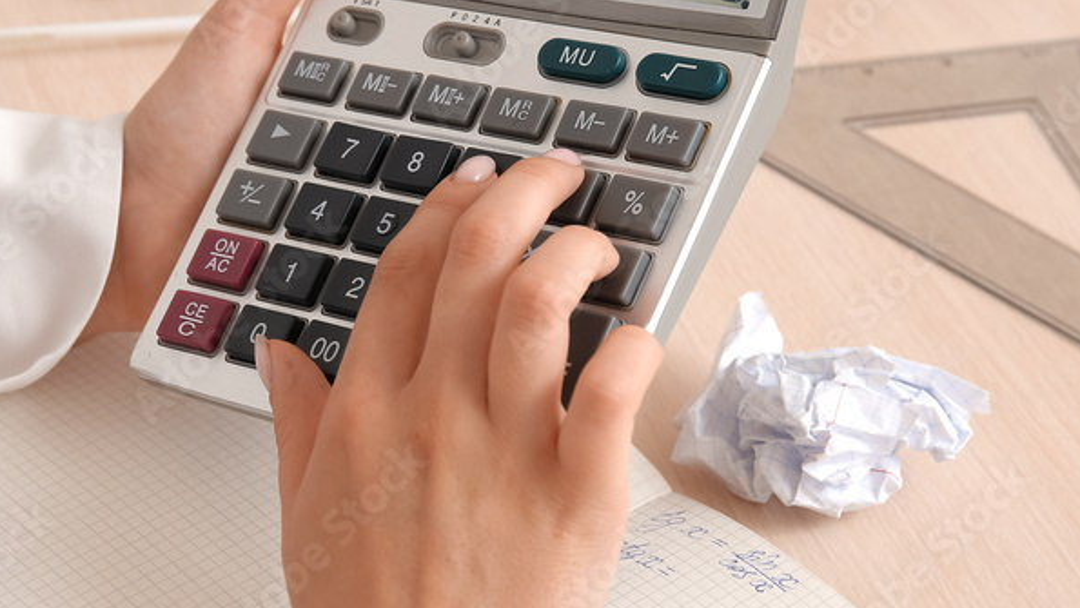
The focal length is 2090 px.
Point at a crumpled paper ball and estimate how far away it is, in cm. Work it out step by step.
Position in the image: (819, 416)
Edges: (681, 412), (982, 412)
Size in pixels = 982 − 681 = 301 px
True size ≈ 6.8 cm
Distance from the camera = focal length × true size ÷ size in pixels = 2090 × 6.8 ÷ 301 = 47.2 cm
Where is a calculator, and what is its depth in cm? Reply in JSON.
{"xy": [514, 46], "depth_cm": 48.8}
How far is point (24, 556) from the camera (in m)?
0.446
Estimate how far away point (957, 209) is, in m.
0.545
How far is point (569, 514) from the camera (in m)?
0.414
